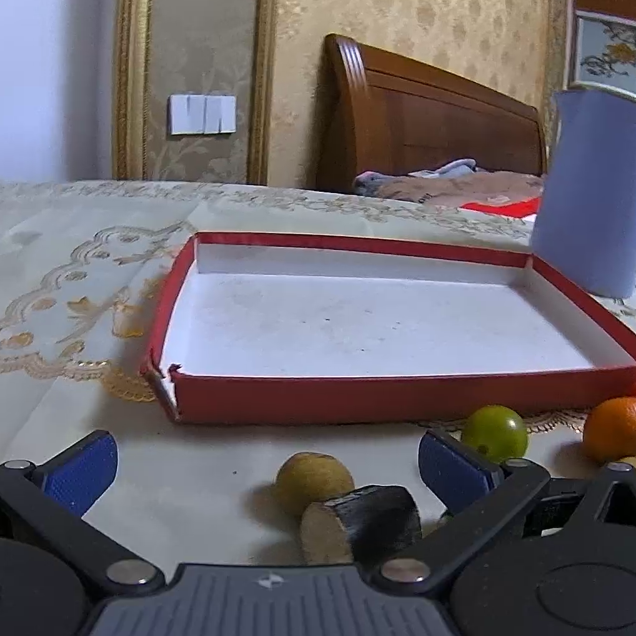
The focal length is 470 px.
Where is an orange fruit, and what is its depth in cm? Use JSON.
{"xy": [615, 426], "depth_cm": 18.4}
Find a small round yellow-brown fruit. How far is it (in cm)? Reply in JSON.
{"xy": [310, 477], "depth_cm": 16.8}
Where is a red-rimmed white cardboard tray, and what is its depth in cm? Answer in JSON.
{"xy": [268, 327], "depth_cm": 30.9}
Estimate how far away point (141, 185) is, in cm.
67.5
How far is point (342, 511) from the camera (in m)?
0.140
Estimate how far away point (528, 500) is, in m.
0.076
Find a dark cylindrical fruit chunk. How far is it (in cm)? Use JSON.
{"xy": [372, 522], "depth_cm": 13.8}
